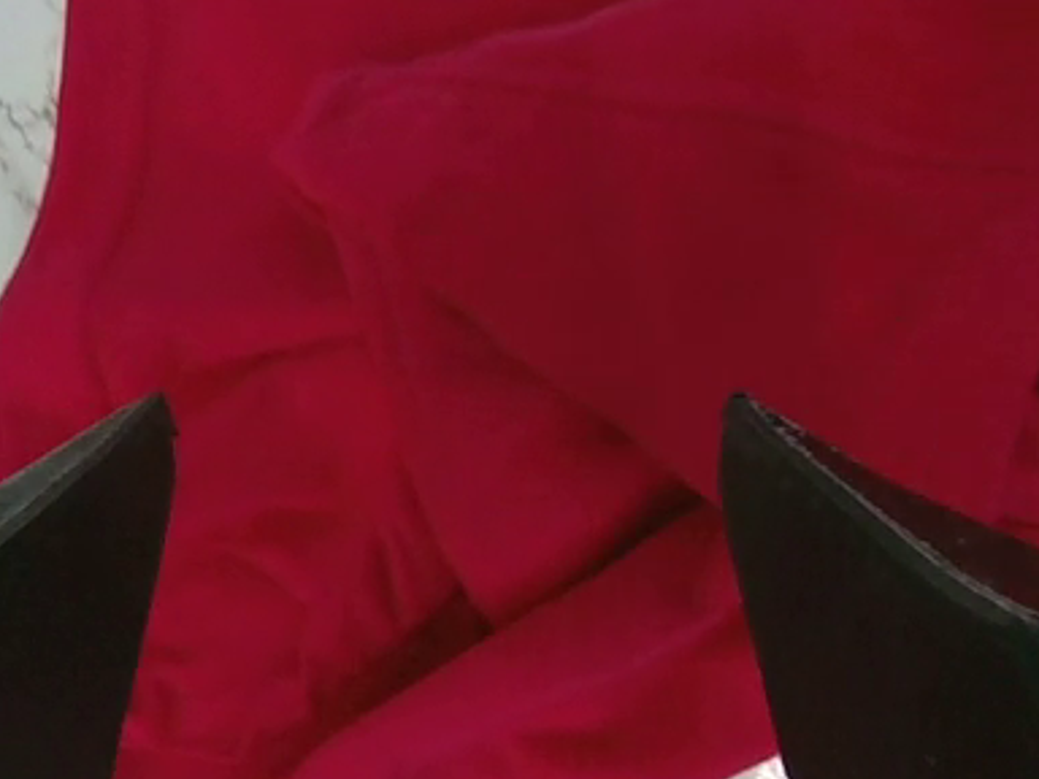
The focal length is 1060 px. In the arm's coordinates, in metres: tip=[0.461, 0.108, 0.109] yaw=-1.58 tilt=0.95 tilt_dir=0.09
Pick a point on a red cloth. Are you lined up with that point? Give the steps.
Red cloth: pixel (940, 163)
Where the gripper would land, going straight down: (487, 411)
Error right in the picture: about 0.087 m
Error up in the picture: about 0.046 m
Picture right, in the arm's axes = (cos(yaw), sin(yaw)) = (cos(-1.58), sin(-1.58)) = (-0.009, -1.000)
Picture up, in the arm's axes = (-sin(yaw), cos(yaw)) = (1.000, -0.009)
Move = error right * picture right + error up * picture up = 0.087 * (-0.009, -1.000) + 0.046 * (1.000, -0.009) = (0.045, -0.087) m
Target = tip + move = (0.461, 0.108) + (0.045, -0.087) = (0.506, 0.021) m
Distance to move = sqrt(0.045^2 + (-0.087)^2) = 0.098 m
Lined up (within 0.02 m)? 0.098 >= 0.02, so no
